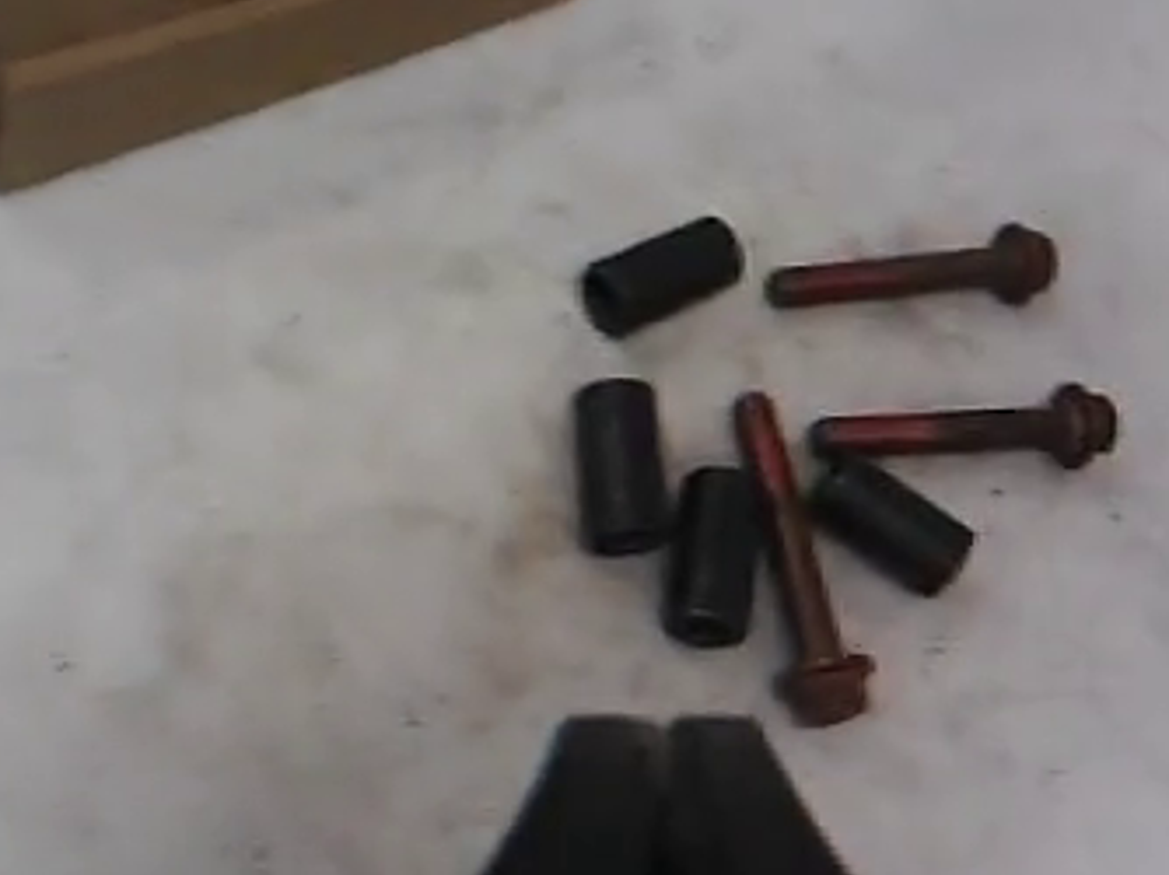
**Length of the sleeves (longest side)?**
36 mm

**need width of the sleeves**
18 mm

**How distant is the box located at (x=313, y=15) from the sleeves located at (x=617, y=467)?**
111 mm

